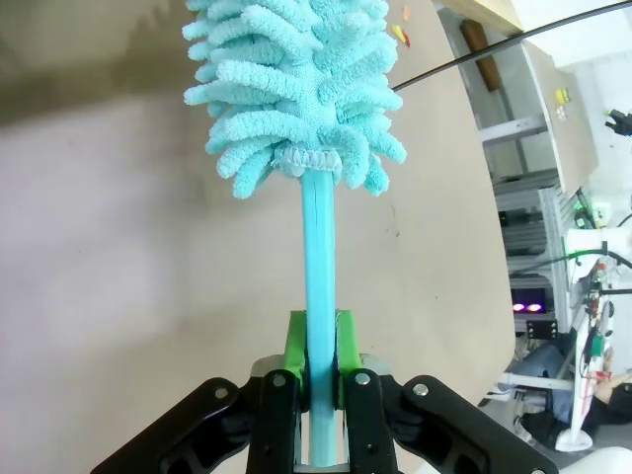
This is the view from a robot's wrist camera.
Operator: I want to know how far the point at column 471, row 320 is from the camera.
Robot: 38.8 cm.
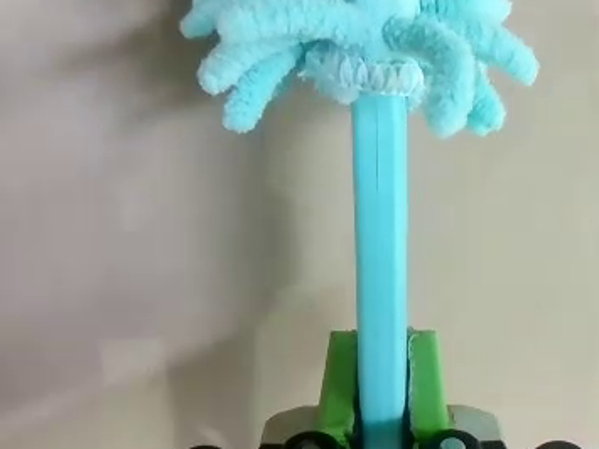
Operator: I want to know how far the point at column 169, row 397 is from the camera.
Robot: 14.9 cm.
